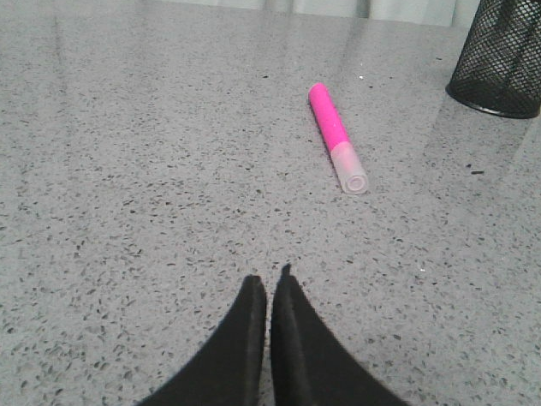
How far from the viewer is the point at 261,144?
0.276 metres

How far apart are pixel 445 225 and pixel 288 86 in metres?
0.191

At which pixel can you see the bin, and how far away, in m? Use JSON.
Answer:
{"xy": [505, 58], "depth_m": 0.341}

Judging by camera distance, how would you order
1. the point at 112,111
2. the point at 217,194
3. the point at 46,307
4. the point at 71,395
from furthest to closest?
the point at 112,111
the point at 217,194
the point at 46,307
the point at 71,395

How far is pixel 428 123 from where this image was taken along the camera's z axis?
330 mm

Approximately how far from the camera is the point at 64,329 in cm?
15.4

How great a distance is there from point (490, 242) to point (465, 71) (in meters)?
0.210

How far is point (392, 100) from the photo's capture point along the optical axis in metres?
0.361

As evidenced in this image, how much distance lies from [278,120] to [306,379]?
253 mm

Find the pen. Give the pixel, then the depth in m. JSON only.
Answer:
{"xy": [335, 136], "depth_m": 0.269}

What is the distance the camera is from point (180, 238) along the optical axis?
0.645 feet

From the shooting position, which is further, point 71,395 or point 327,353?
point 71,395

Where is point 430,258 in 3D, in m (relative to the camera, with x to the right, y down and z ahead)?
(0.077, 0.027, 0.206)

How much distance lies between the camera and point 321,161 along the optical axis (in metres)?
0.268

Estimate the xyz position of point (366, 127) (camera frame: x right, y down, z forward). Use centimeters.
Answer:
(7.2, -5.7, 31.5)

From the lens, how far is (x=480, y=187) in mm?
263

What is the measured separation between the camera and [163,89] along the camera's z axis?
325mm

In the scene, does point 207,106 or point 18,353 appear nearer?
point 18,353

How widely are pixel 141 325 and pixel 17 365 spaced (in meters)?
0.040
